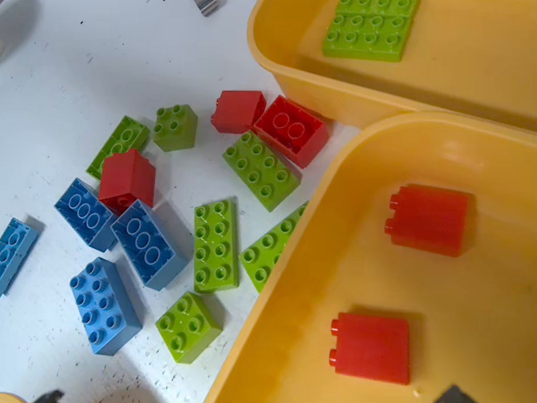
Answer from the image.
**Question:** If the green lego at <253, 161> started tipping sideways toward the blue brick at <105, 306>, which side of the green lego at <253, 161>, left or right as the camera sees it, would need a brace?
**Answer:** Left.

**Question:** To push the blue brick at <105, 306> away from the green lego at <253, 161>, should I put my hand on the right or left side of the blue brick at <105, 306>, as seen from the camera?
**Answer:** Right.

